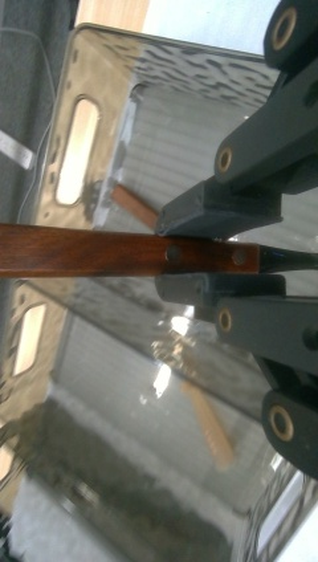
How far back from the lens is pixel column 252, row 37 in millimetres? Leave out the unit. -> 212
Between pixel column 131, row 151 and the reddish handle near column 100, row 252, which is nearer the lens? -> reddish handle near column 100, row 252
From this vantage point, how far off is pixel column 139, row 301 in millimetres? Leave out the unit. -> 263
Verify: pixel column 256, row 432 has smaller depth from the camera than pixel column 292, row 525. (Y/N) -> N
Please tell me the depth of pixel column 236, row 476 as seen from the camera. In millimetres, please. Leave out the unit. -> 267
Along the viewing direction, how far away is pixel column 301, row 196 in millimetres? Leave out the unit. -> 211
